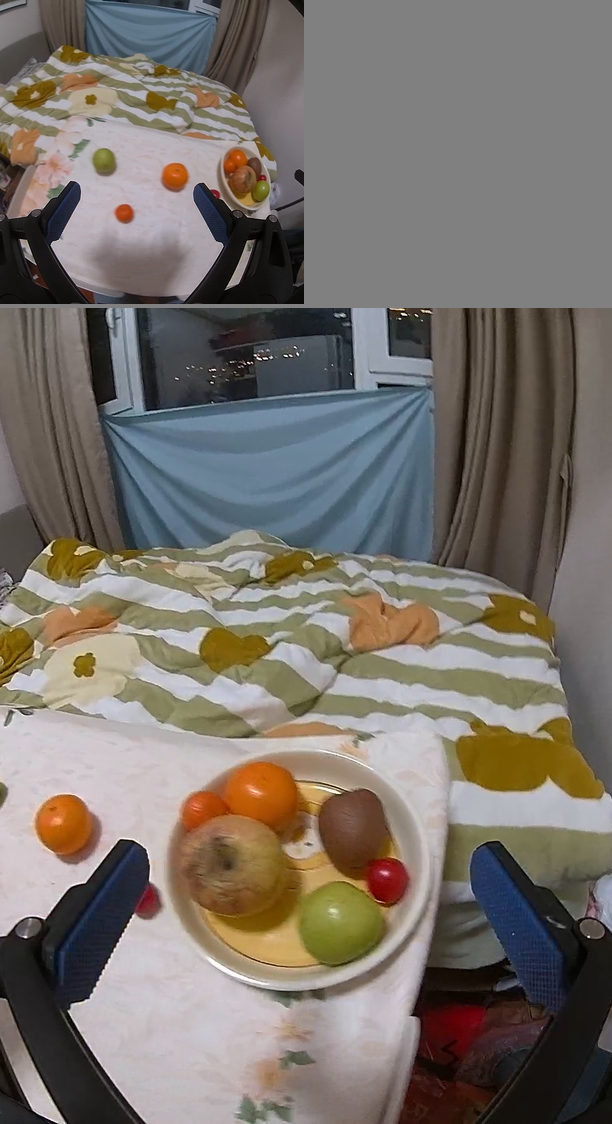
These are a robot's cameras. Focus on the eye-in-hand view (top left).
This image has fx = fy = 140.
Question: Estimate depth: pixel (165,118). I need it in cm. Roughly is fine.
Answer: Its depth is about 64 centimeters.

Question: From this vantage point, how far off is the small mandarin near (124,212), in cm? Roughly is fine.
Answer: Estimated at 24 centimeters.

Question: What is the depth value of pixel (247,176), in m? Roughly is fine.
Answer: 0.28 meters, roughly.

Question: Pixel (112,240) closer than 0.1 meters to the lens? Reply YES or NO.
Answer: NO

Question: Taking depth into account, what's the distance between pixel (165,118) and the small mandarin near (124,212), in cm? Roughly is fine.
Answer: Roughly 49 centimeters.

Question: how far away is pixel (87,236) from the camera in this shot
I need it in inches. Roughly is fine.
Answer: Maybe 9 inches.

